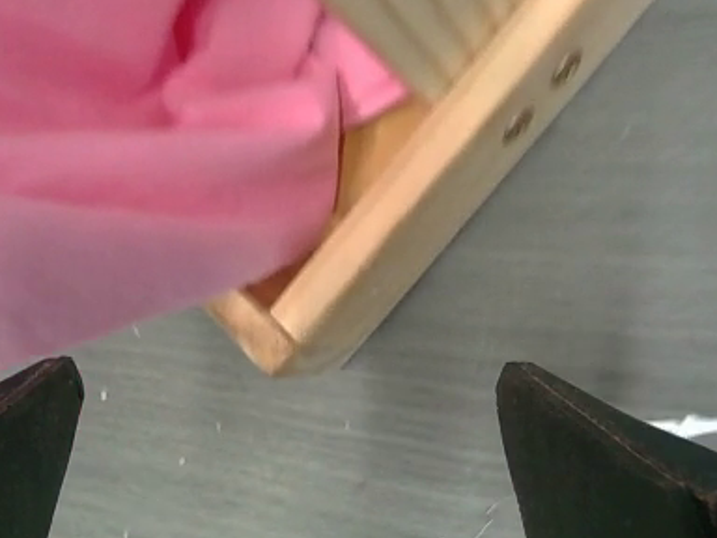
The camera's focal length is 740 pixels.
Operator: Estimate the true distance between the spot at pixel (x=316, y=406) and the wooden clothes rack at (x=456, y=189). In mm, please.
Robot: 101
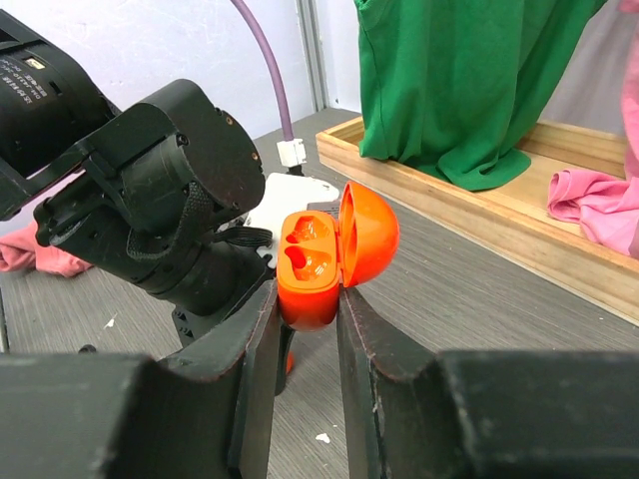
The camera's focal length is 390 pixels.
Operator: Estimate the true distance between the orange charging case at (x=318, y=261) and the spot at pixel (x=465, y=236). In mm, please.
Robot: 362
